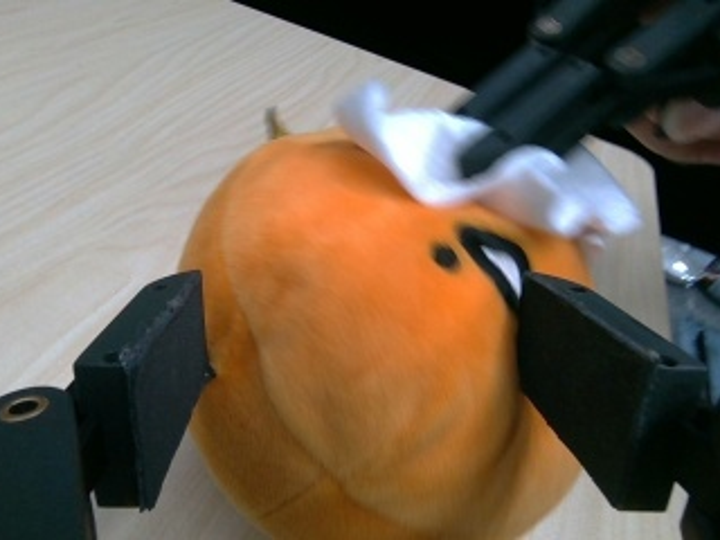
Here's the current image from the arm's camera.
the surface at column 446, row 336 observed depth: 8.5cm
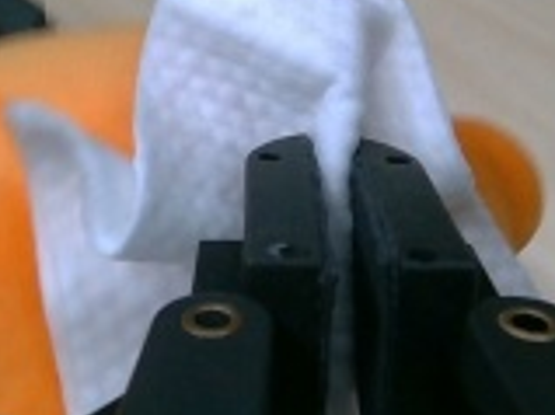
the surface at column 472, row 204 observed depth: 11.6cm
